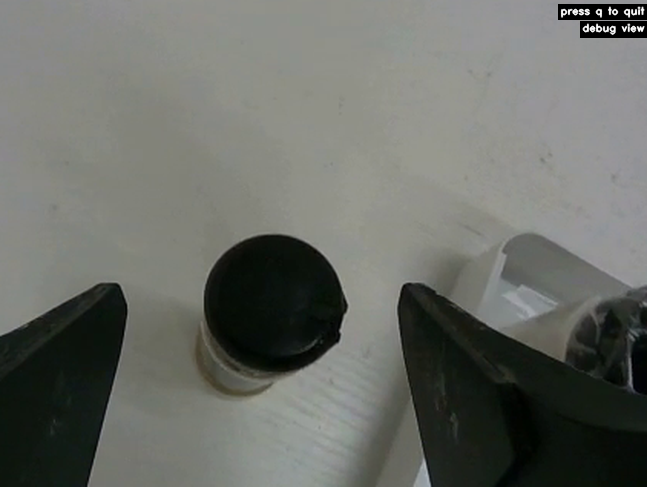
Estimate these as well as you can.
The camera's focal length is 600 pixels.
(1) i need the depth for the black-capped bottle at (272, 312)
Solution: roughly 17.0 centimeters
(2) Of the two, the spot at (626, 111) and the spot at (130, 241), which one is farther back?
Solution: the spot at (626, 111)
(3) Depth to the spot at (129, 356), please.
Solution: roughly 25.5 centimeters
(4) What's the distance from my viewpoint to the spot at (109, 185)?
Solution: roughly 27.8 centimeters
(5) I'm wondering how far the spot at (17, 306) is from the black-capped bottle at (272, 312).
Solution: roughly 14.3 centimeters
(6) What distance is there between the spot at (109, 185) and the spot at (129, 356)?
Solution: roughly 8.2 centimeters
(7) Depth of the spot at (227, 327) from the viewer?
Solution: roughly 16.6 centimeters
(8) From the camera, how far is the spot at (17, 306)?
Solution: roughly 25.0 centimeters
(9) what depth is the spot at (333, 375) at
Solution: roughly 27.5 centimeters
